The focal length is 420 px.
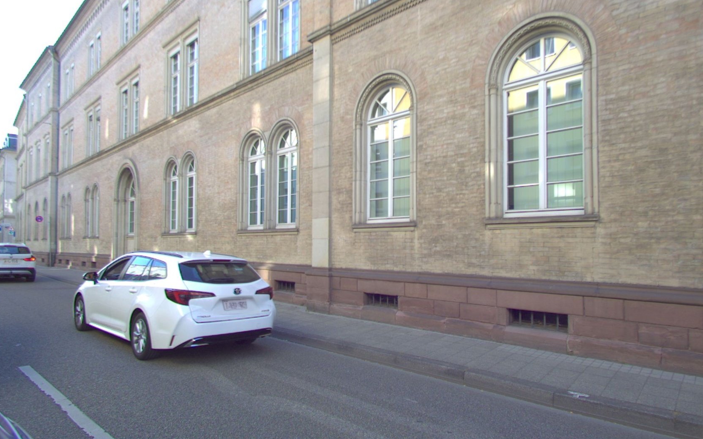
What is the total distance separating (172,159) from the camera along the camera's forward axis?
50.2 ft

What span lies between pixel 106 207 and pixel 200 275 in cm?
1849

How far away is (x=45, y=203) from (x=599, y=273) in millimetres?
34181

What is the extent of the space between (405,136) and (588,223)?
357 centimetres

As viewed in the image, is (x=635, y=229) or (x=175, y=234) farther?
(x=175, y=234)

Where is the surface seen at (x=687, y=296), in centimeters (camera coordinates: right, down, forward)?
(380, 85, 471)

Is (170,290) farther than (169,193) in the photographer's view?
No

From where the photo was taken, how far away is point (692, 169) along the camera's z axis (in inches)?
187

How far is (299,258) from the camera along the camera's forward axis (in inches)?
396

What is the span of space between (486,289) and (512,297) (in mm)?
396

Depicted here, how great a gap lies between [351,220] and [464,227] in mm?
2512

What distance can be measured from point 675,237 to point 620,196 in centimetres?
75

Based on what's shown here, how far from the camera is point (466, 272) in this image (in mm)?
6645

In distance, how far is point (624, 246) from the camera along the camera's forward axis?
17.1 ft

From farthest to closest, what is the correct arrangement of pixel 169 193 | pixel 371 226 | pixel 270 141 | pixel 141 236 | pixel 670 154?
pixel 141 236 → pixel 169 193 → pixel 270 141 → pixel 371 226 → pixel 670 154

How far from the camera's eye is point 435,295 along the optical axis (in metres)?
6.91

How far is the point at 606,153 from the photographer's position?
5413 mm

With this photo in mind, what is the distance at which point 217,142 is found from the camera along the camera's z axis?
13.1 m

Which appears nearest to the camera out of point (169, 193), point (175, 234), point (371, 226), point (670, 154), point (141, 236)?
point (670, 154)

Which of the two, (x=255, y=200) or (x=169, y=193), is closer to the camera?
(x=255, y=200)

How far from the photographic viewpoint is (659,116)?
199 inches

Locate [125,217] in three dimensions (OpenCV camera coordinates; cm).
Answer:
(-1056, -8, 1961)

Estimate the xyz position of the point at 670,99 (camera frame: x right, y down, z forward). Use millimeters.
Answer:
(3740, -1372, 4951)
